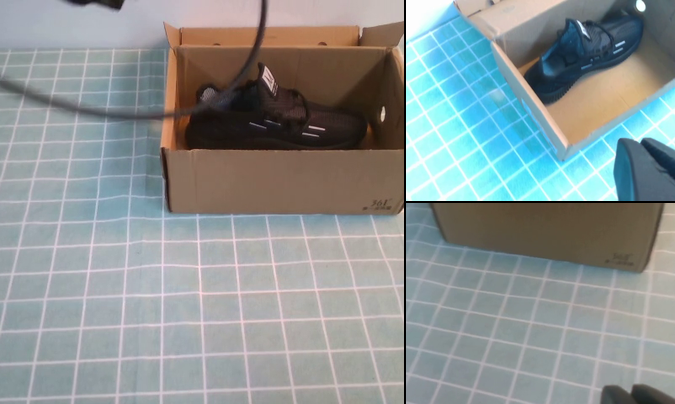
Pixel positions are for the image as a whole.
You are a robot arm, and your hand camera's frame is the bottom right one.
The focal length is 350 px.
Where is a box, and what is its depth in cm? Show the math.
Position in the image: (543, 226)
Endpoints: (443, 237), (655, 237)
Size in pixels = 655 − 443 = 212 px
True size ≈ 32.3 cm
Depth = focal length × true size / size in pixels = 350 × 32.3 / 212 = 53.3 cm
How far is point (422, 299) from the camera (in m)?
0.551
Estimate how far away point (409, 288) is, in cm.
56.7
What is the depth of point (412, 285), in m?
0.569
